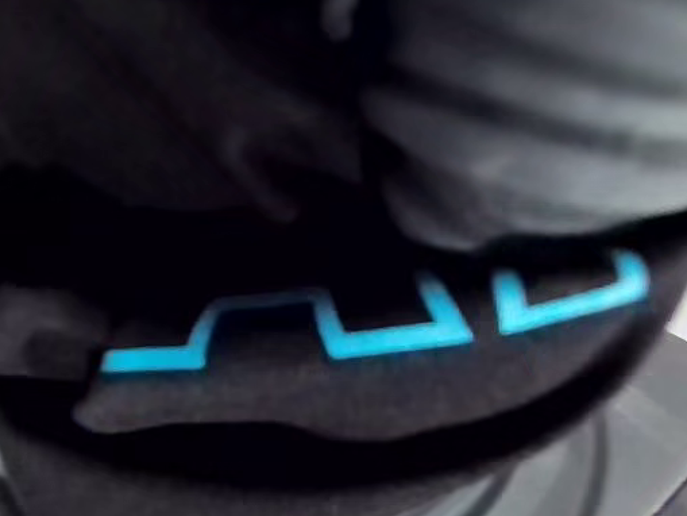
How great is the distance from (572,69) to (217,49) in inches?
2.28

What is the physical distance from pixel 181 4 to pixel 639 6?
0.226ft

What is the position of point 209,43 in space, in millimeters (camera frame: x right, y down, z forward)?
(-24, -38, 76)

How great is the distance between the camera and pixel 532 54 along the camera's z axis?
0.156 ft

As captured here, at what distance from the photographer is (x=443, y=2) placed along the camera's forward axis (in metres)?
0.05

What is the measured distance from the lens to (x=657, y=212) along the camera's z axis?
6.1cm

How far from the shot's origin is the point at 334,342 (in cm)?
6.5

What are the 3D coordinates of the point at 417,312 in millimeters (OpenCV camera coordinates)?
(12, 9, 65)

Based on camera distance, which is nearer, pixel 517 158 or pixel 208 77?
pixel 517 158

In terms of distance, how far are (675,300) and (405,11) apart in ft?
0.19

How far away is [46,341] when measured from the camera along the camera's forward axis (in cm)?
7.8

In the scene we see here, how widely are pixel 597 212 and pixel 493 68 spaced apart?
0.087 feet

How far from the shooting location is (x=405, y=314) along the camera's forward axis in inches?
2.57

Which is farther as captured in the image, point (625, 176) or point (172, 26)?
point (172, 26)

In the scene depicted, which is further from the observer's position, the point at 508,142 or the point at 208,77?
the point at 208,77

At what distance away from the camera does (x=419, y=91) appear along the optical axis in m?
0.05

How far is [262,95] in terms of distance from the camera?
7.8 cm

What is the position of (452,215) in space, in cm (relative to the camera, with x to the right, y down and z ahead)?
(1.7, -0.6, 6.3)

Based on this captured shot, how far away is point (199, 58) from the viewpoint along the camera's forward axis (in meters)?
0.08

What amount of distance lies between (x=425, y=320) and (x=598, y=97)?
0.04m
